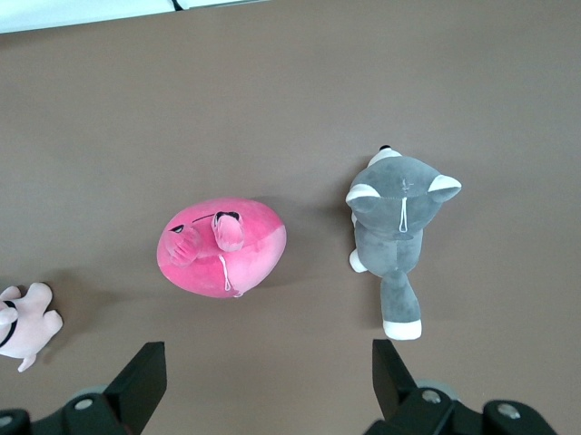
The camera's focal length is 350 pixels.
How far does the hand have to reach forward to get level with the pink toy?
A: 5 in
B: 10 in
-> B
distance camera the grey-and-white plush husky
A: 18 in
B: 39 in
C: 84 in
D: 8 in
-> A
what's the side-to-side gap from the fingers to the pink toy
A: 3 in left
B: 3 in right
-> A
